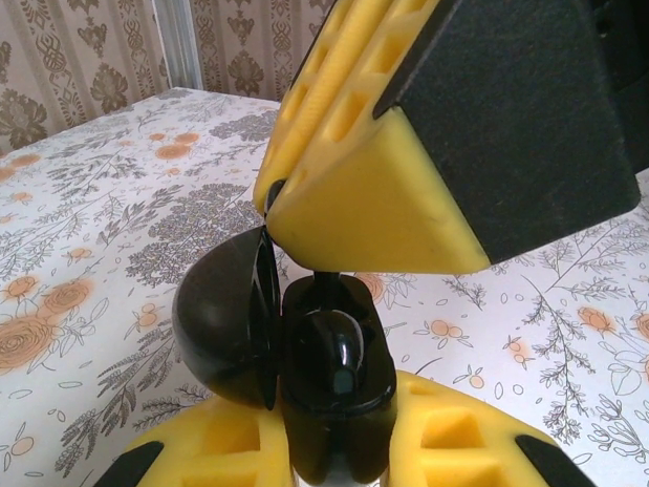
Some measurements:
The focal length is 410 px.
The distance from the camera to the black clamshell charging case at (x=338, y=409) is 62 mm.
The spot at (x=148, y=50) lies at roughly 651 mm from the camera.
Relative to the camera, the spot at (x=469, y=162) sits at a depth of 62 mm.
Measured in 3D, the distance from the spot at (x=148, y=50) to the spot at (x=39, y=51) is 181 mm.
In terms of distance to the camera, between the spot at (x=135, y=298) and the spot at (x=426, y=411) the larger belongs to the spot at (x=135, y=298).
As far as I can tell, the spot at (x=304, y=21) is 601 mm from the camera.
As far as I can tell, the spot at (x=358, y=236) is 75 mm from the camera.
Seen from the camera, the spot at (x=39, y=51) lies at a depth of 500 mm.
